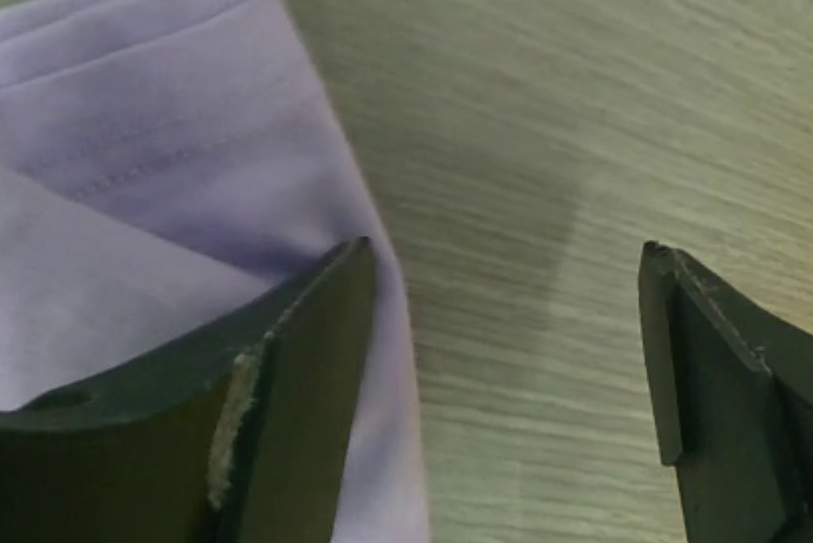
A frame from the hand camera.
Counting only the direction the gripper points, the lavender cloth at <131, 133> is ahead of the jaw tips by 1 cm.
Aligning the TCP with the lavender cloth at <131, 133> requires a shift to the left.
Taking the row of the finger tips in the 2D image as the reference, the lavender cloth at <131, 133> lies above it.
